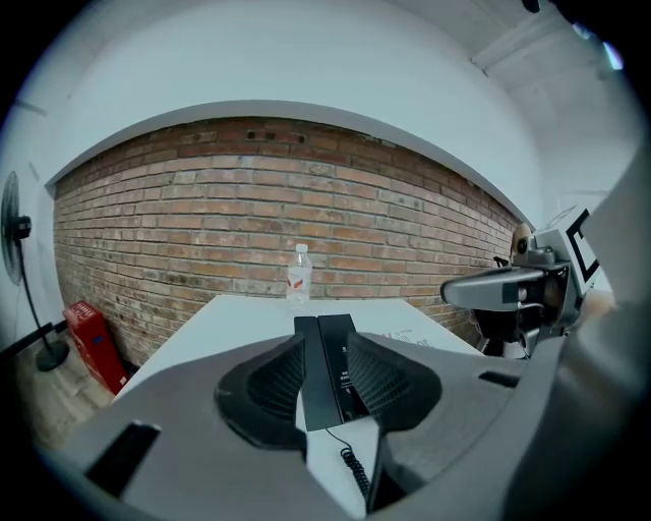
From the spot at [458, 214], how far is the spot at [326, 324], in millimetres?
~926 millimetres

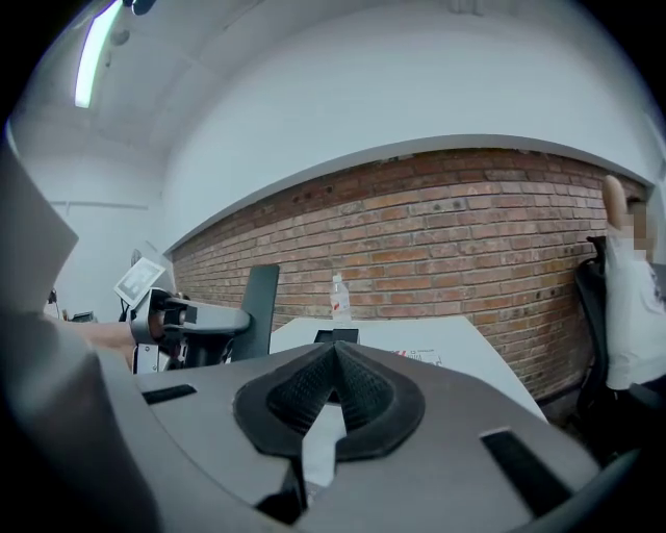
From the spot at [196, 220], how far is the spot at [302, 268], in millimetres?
~1049 millimetres

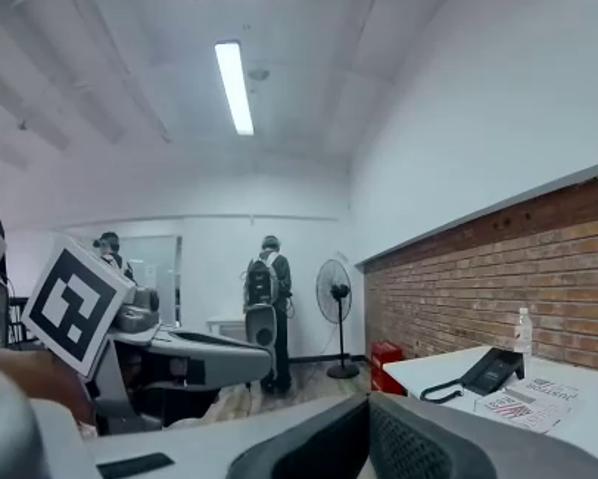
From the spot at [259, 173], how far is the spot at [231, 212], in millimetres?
~745 millimetres

